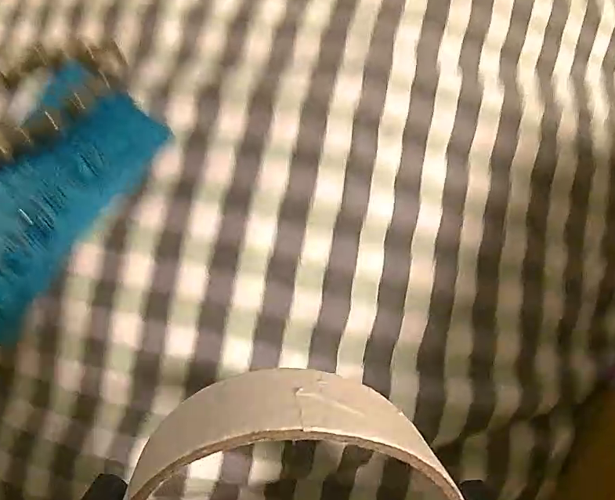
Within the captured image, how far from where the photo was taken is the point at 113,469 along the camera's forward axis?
0.469 feet

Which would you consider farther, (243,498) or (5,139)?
(5,139)

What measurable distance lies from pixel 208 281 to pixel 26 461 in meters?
0.095

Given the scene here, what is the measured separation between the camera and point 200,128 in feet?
0.570

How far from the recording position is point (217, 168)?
0.558ft

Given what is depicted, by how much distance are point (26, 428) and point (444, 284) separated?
6.32 inches

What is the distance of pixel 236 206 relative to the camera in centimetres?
16.8

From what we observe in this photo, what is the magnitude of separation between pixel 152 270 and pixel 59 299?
3.7cm

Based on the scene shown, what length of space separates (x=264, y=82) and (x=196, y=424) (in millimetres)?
136

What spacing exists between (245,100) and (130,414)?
4.76 inches

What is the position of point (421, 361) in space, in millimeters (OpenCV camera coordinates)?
(40, 37, 160)

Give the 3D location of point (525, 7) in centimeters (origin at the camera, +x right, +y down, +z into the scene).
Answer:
(10.6, -12.6, 20.2)

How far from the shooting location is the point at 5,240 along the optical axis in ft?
0.516

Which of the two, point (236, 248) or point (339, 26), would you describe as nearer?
point (236, 248)

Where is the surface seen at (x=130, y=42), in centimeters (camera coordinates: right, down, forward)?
(-7.3, -9.2, 18.4)

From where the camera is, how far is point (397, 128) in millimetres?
181

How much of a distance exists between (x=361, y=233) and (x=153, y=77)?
0.338 feet

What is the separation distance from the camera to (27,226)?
0.158 meters

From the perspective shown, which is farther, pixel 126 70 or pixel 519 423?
pixel 126 70

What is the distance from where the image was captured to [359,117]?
0.590 ft

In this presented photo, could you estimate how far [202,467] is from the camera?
0.481 ft
